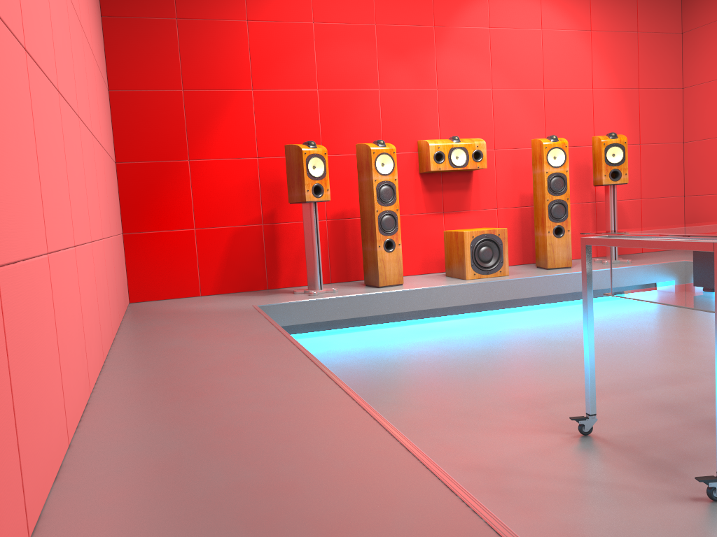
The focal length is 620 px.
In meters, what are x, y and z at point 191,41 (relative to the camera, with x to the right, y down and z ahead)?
(-1.20, -1.63, 4.46)

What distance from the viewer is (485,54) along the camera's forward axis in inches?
203

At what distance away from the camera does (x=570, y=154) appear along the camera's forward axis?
547cm

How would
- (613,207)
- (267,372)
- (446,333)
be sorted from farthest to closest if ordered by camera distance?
(613,207)
(446,333)
(267,372)

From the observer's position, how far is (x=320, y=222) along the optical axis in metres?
4.83

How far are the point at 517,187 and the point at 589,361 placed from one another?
346 cm

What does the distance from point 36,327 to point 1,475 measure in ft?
1.41

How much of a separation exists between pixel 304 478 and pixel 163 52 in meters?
3.88

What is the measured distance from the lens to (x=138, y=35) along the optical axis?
435cm

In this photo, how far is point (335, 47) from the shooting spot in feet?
15.7

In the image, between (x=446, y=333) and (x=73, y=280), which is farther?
(x=446, y=333)

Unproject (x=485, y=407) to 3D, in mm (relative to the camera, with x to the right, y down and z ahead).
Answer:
(505, 553, 2469)

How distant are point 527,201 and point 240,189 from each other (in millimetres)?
2457

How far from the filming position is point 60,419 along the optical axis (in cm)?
152

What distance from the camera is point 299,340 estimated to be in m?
3.99

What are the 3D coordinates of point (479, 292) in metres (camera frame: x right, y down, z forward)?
(0.86, 0.17, 4.41)

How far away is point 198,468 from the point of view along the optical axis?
55.5 inches

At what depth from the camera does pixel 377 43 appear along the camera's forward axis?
16.0 ft

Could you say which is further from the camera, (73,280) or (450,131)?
(450,131)

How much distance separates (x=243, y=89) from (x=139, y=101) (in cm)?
74

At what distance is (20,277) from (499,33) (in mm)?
4783

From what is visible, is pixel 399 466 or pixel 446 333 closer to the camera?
pixel 399 466

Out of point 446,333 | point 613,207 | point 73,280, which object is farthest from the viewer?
point 613,207
